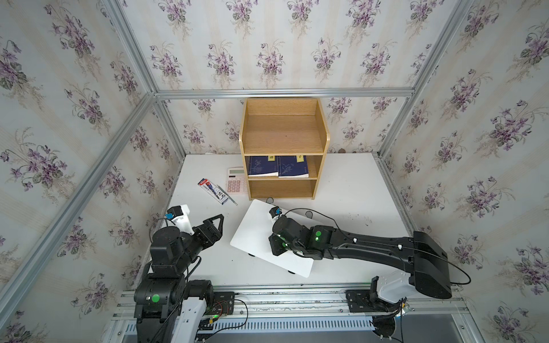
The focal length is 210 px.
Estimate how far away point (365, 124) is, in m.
1.143
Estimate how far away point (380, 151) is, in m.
1.261
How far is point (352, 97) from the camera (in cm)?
102.4
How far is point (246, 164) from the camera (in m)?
0.828
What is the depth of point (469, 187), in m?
0.746
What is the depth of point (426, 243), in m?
0.435
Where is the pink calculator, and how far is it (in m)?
(237, 183), 1.076 m
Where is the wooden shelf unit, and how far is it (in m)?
(284, 142), 0.825 m
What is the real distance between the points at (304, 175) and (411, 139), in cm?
59.9
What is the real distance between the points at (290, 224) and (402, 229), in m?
0.651
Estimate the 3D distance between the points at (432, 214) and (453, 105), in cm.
45.6
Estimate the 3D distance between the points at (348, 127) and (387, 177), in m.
0.350
